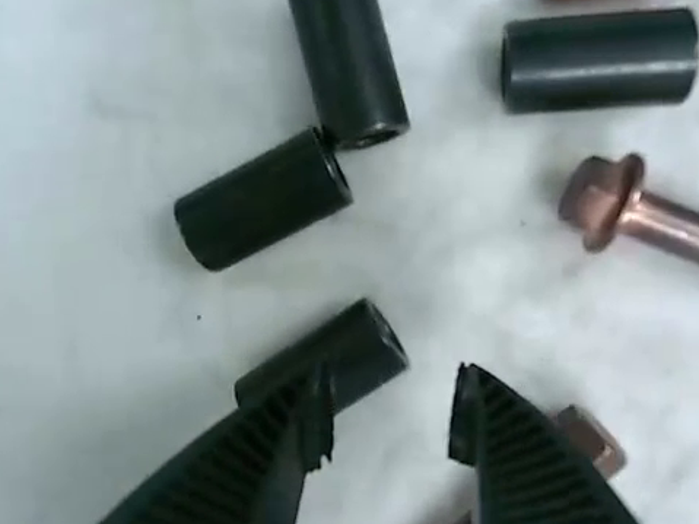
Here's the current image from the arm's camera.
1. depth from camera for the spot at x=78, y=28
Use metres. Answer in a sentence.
From where the picture was taken, the spot at x=78, y=28 is about 0.15 m away.
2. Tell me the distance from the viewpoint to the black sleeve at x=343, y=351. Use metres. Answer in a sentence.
The photo places the black sleeve at x=343, y=351 at a depth of 0.13 m.
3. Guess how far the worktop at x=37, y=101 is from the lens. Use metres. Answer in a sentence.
From the lens, the worktop at x=37, y=101 is about 0.15 m away.
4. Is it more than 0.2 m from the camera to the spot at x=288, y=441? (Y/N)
N
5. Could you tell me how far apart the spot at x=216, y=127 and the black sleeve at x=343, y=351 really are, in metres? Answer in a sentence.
The 3D distance between the spot at x=216, y=127 and the black sleeve at x=343, y=351 comes to 0.06 m.
